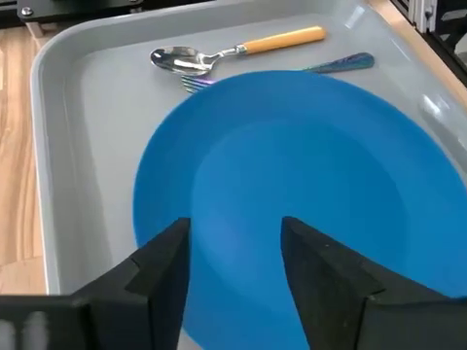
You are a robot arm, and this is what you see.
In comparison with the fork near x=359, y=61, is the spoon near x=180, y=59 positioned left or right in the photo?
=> left
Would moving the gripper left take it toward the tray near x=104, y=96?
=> yes
